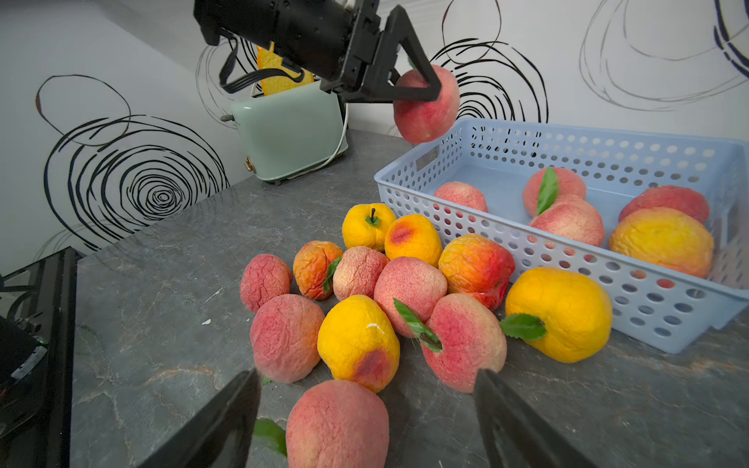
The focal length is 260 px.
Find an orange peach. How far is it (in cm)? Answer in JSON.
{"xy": [477, 264], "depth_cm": 24.1}
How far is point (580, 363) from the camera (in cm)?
22.3
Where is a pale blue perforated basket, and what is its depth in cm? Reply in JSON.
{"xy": [667, 304], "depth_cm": 19.6}
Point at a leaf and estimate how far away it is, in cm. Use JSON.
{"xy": [521, 325], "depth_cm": 20.8}
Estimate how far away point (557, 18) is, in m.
0.426
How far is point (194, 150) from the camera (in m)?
0.637
